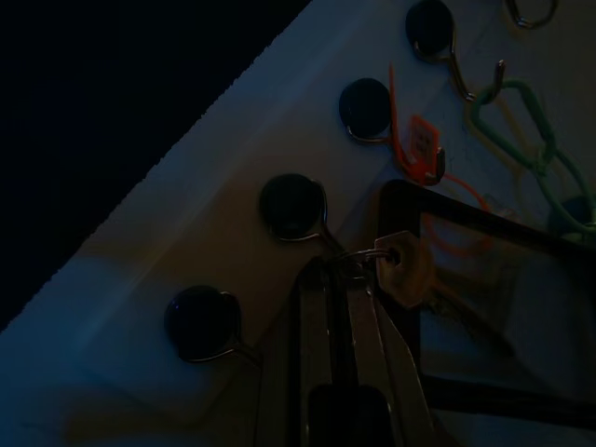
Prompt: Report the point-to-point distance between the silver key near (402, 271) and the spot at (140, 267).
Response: About 7 centimeters.

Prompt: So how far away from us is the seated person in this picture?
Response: There isn't a seated person in this view.

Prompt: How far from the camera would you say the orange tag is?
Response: 13 centimeters, roughly.

